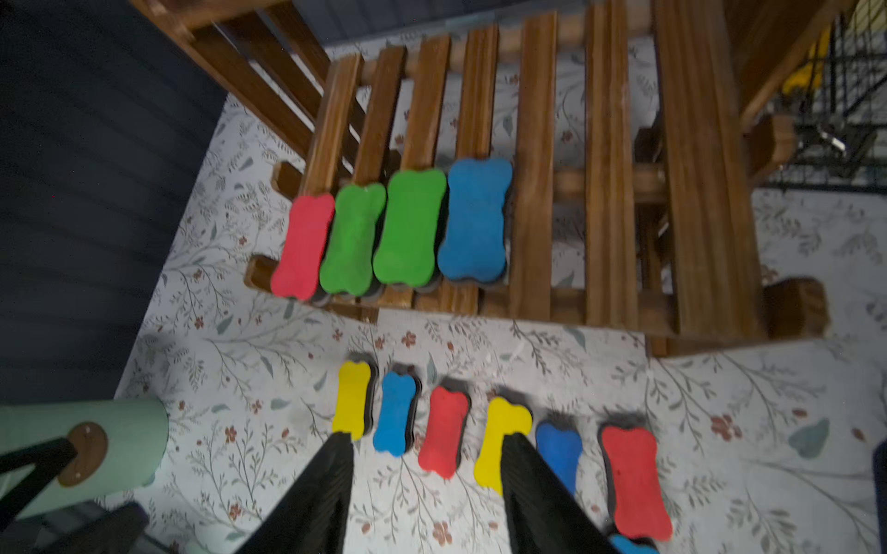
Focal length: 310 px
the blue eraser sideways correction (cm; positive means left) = -2.5
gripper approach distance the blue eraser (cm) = 11.0
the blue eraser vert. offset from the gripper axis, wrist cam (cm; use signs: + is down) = -3.2
